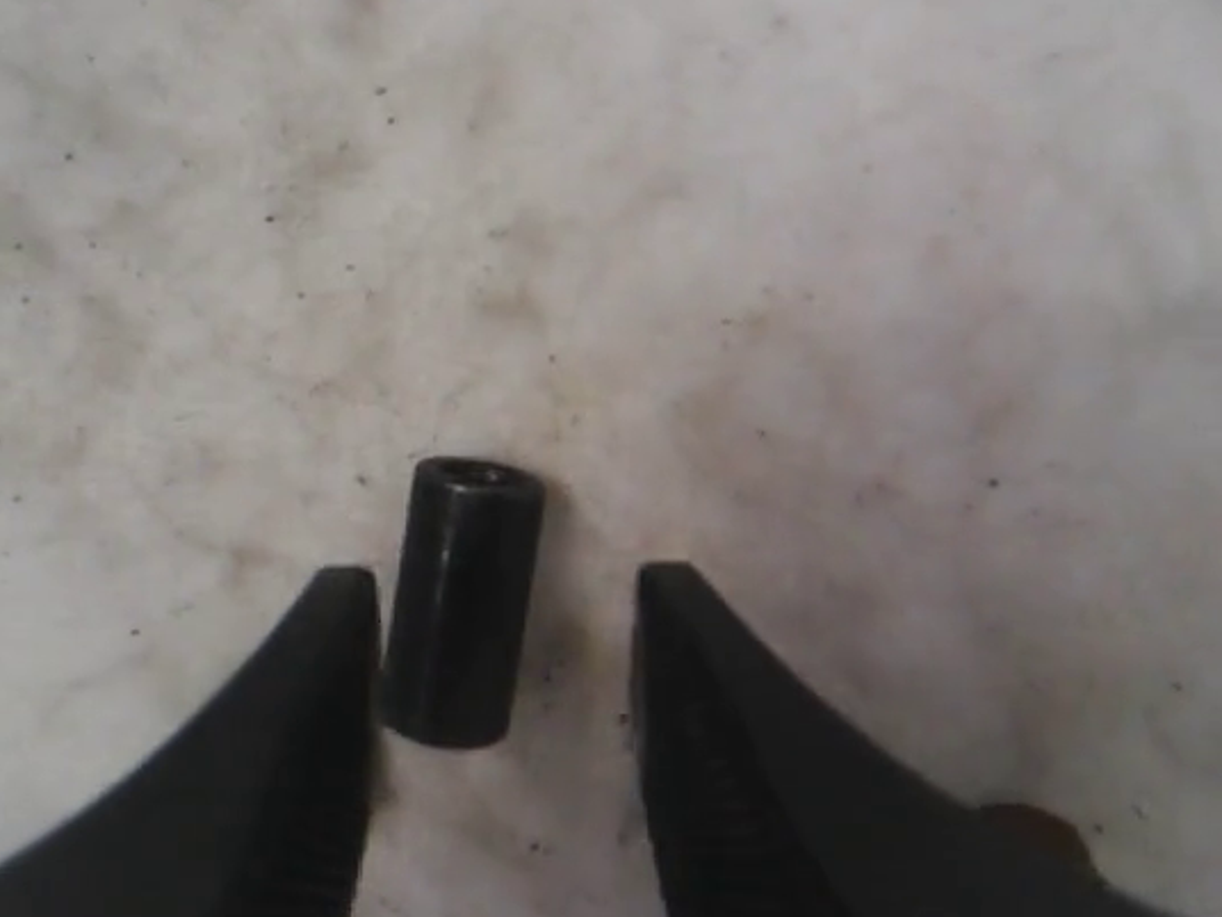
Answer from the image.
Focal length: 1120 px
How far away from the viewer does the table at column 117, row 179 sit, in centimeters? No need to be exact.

16 cm.

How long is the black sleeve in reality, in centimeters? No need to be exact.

4 cm.

